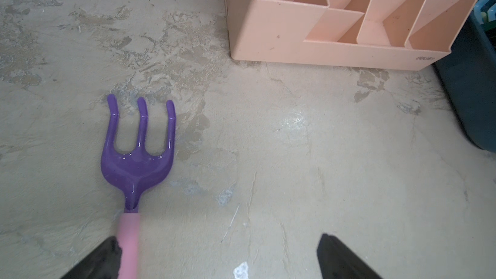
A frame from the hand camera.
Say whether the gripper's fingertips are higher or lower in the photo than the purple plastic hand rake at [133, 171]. lower
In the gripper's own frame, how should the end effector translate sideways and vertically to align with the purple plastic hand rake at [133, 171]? left 9 centimetres and down 4 centimetres
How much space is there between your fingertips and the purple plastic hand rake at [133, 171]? about 14 centimetres
